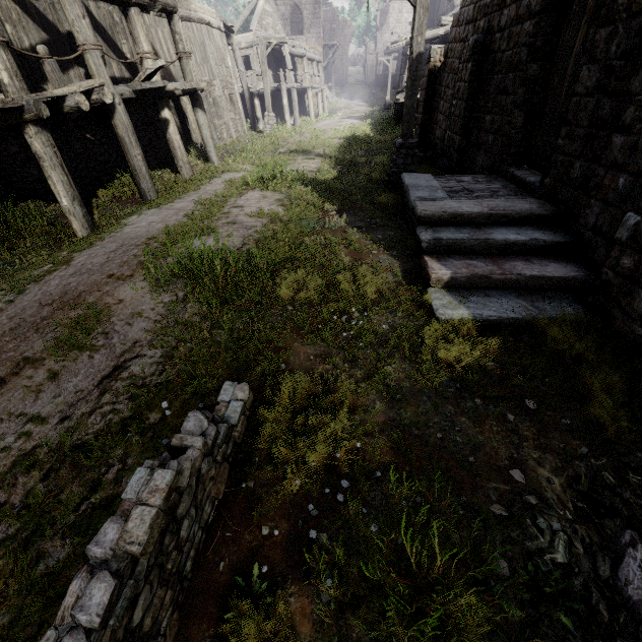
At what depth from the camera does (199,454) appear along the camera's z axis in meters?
2.39

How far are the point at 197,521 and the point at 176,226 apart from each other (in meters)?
6.23

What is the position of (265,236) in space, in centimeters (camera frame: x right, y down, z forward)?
(-111, -170, 651)

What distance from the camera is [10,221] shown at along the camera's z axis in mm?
6977

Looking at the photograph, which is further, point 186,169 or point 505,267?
point 186,169

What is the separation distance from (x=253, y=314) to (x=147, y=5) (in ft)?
34.8

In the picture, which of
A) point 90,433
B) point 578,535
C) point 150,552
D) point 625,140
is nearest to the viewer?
point 150,552

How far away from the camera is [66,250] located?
629 centimetres

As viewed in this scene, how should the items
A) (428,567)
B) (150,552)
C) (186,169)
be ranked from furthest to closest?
(186,169)
(428,567)
(150,552)

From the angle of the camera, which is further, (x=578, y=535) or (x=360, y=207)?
(x=360, y=207)

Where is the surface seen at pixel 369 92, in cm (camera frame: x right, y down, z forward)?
(776, -3662, 5212)

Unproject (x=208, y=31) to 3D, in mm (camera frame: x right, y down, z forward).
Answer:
(-5805, -14963, 16746)

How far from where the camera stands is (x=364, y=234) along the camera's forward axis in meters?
6.77

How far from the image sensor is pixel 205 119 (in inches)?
474

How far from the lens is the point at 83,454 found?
2.96m

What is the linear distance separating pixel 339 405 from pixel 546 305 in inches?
131

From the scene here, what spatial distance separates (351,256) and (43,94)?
22.1ft

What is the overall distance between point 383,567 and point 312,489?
33.9 inches

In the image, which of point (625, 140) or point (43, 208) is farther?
point (43, 208)

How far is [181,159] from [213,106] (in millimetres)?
8757

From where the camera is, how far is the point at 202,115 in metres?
11.9

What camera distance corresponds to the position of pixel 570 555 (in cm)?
243

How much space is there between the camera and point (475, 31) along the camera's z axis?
30.4 ft
